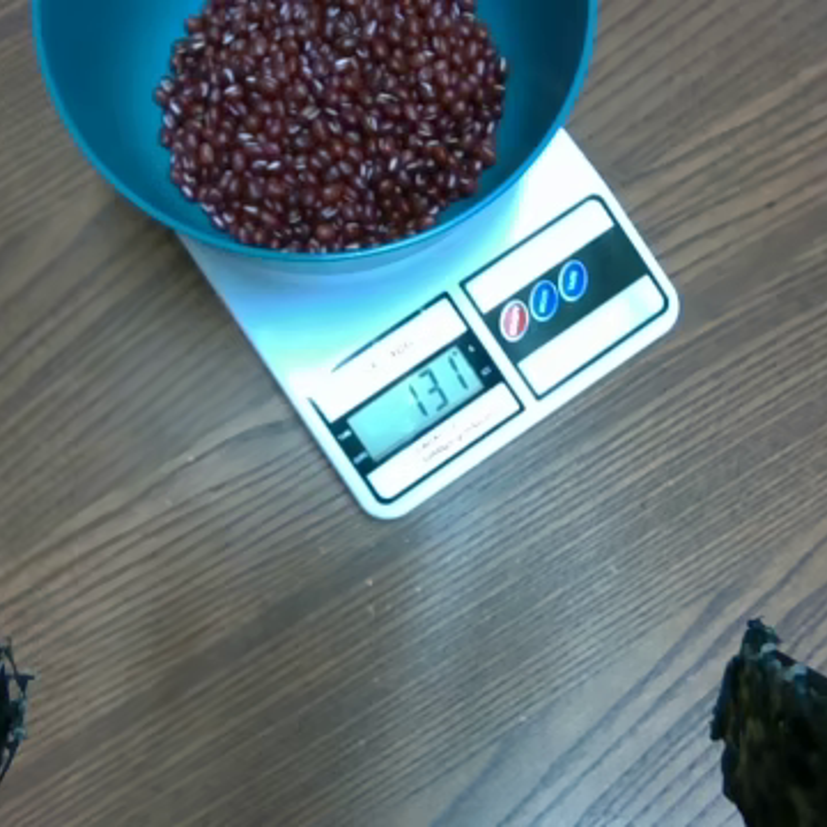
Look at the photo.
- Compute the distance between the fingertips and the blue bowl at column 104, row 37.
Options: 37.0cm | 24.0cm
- 24.0cm
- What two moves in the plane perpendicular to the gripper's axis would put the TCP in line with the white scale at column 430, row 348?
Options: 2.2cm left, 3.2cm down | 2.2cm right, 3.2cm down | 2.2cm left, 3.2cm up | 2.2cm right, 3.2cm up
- 2.2cm right, 3.2cm down
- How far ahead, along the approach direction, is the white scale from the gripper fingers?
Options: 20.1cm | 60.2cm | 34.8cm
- 20.1cm
